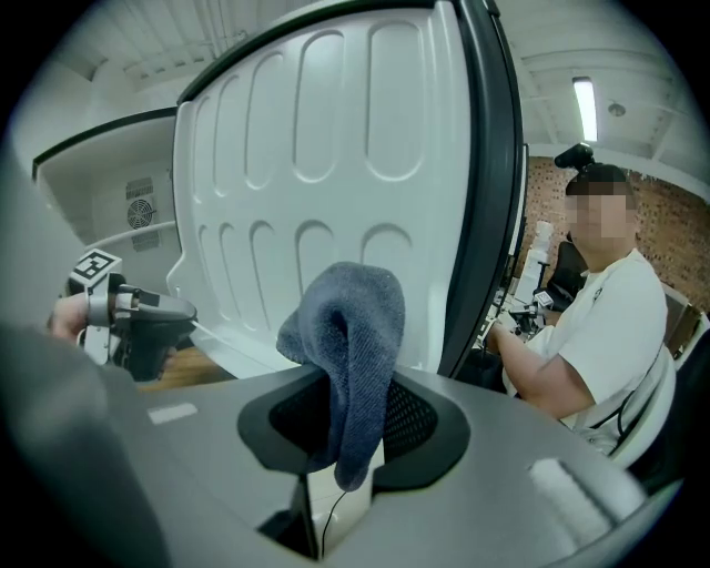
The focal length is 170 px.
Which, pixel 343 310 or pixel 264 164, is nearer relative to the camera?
pixel 343 310

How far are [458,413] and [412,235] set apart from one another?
0.105 meters

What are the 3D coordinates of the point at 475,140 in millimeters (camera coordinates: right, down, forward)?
(66, -81, 68)

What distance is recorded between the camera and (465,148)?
71 mm

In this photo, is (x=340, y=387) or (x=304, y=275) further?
(x=304, y=275)

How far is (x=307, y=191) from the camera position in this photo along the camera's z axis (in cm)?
12.3

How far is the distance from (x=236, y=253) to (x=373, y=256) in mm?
162

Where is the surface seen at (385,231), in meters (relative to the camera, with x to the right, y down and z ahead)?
(0.018, -0.036, 0.119)

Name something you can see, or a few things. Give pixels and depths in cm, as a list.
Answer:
- cloth (351, 334): 7.9 cm
- liner (321, 165): 11.2 cm

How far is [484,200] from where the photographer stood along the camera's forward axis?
0.080m

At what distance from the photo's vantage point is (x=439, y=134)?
82 mm

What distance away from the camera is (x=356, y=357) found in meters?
0.077

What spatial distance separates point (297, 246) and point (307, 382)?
0.112 metres

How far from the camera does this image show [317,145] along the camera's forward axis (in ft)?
0.349

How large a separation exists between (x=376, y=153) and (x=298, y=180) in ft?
0.214

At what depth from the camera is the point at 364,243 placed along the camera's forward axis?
0.415 feet

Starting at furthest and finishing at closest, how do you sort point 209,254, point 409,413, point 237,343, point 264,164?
point 237,343, point 209,254, point 264,164, point 409,413

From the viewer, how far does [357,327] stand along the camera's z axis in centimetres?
7.8
